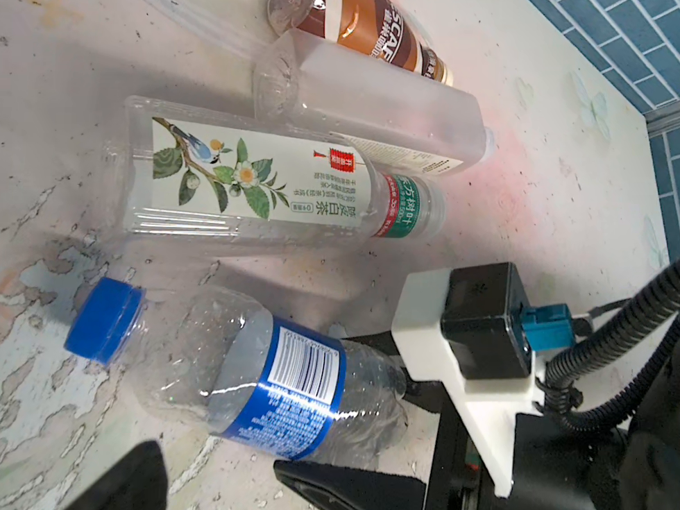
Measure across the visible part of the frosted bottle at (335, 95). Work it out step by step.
Real size ≈ 18.4 cm
Edges: (255, 64), (486, 153)
Size in the image = sqrt((486 - 255)^2 + (153 - 64)^2) = 248 px
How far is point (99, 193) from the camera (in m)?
0.233
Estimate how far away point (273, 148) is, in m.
0.233
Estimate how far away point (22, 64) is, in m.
0.225
